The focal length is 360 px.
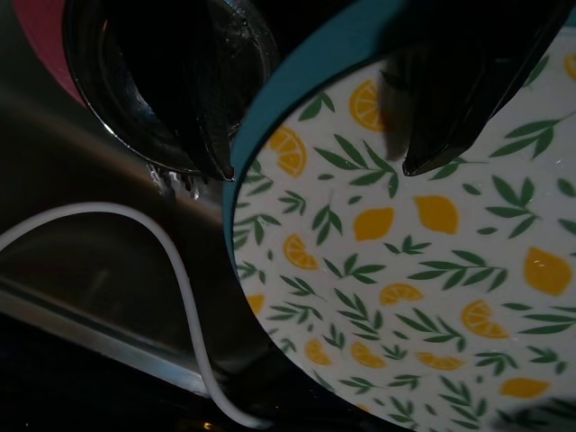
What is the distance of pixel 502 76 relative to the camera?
0.226 ft

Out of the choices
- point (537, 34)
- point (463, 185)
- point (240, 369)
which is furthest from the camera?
point (240, 369)

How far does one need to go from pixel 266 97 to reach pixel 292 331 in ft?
0.37

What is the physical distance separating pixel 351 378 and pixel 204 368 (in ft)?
0.59

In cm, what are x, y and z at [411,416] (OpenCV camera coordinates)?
(6.5, 10.0, 18.0)

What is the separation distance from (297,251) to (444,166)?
6.5 centimetres

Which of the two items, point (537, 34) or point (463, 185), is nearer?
point (537, 34)

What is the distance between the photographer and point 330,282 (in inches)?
5.86

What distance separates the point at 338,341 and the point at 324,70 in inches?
4.71

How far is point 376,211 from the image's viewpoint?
0.13m

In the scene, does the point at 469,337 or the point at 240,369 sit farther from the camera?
the point at 240,369

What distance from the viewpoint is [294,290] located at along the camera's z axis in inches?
6.33

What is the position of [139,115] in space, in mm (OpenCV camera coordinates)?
(-126, -93, 311)

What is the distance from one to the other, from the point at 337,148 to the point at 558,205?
0.230ft

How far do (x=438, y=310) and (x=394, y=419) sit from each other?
0.277 ft

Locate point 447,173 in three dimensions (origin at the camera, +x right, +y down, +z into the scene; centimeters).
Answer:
(5.2, -1.5, 11.2)

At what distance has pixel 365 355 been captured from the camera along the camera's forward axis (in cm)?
16.7

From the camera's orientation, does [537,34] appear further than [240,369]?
No

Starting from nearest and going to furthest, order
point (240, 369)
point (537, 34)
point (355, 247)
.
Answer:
point (537, 34)
point (355, 247)
point (240, 369)

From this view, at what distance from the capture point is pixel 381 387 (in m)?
0.17

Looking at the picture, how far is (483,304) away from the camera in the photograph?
0.439 feet

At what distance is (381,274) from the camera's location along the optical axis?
139mm

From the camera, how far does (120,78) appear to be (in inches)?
11.69
